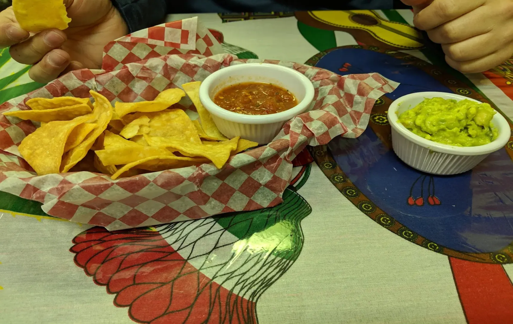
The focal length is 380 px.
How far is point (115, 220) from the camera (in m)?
0.242
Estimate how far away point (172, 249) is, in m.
0.241
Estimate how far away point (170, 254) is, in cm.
23.8
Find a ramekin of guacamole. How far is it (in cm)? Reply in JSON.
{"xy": [452, 122], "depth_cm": 26.4}
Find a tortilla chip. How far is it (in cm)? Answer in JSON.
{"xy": [159, 163], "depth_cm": 24.8}
